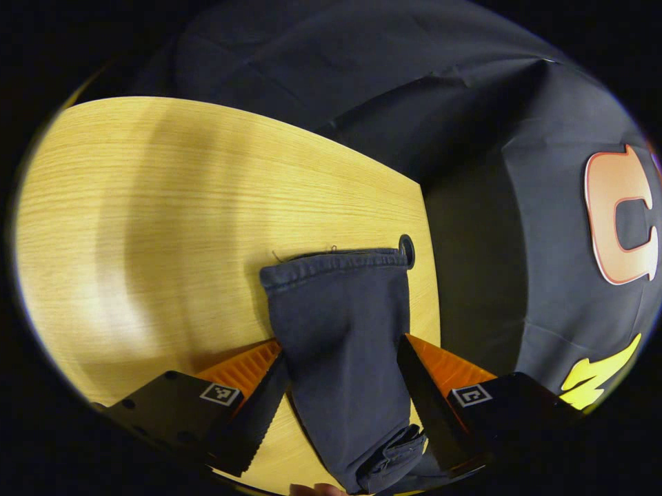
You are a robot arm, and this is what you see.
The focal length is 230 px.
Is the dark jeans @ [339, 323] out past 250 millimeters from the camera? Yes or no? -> no
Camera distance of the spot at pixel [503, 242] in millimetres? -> about 270 millimeters
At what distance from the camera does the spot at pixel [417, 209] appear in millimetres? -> about 361 millimeters
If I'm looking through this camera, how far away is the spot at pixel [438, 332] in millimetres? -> about 373 millimeters
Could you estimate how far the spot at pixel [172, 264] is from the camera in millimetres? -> about 98 millimeters
